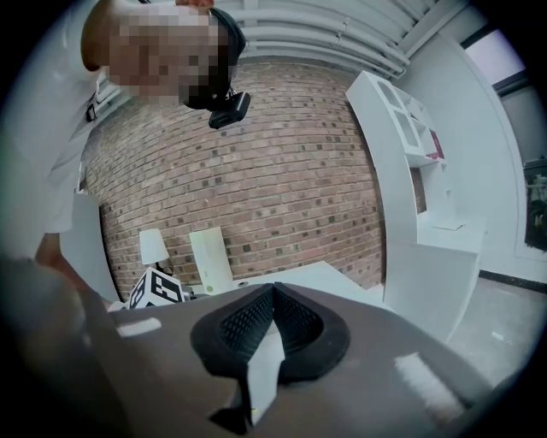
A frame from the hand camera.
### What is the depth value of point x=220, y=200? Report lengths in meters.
Roughly 0.687m from the viewpoint.

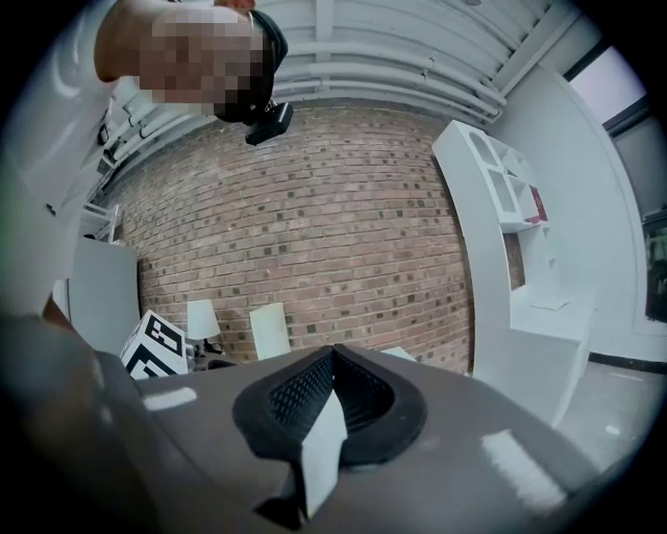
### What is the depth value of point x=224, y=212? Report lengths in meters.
Roughly 0.755m from the viewpoint.

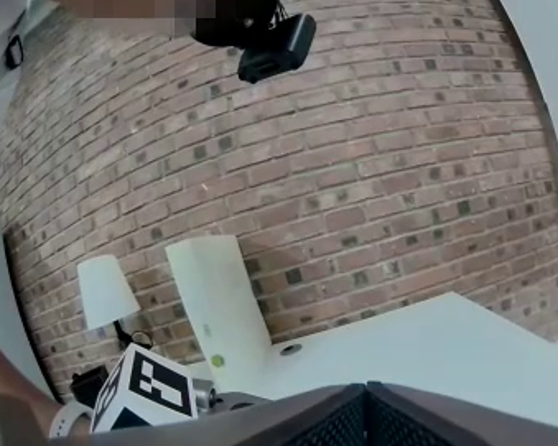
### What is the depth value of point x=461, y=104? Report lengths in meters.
Roughly 0.600m from the viewpoint.

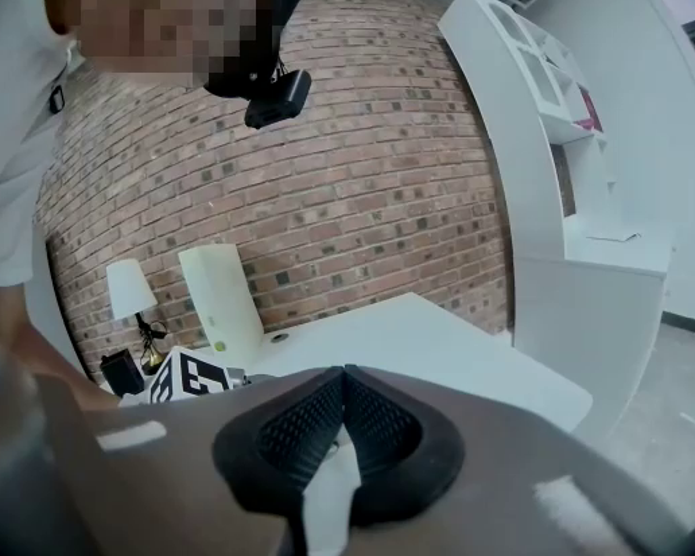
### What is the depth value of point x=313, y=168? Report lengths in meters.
Roughly 0.613m from the viewpoint.

